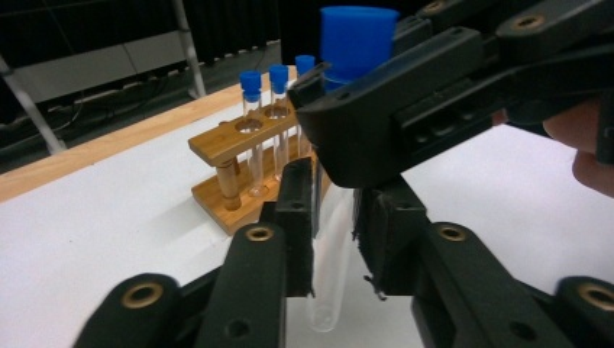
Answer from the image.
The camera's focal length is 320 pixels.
Q1. Given 2 in, is the test tube at x=329, y=290 nearer the camera than that?
A1. No.

Q2. At what distance from the camera does point x=410, y=109 appear in inches? Digits only.
A2. 2.6

Q3. Guess how far point x=396, y=212 is from the lens. In inches, please. Digits only.
A3. 2.7

Q4. Say the depth of point x=232, y=28. In inches, please. Digits only.
A4. 89.1

Q5. Depth estimate for point x=184, y=173, please. In inches, please. Digits only.
A5. 13.6

Q6. Give me the direct distance from the test tube at x=329, y=290 to point x=410, y=109. In inches, please. Digits only.
A6. 2.4

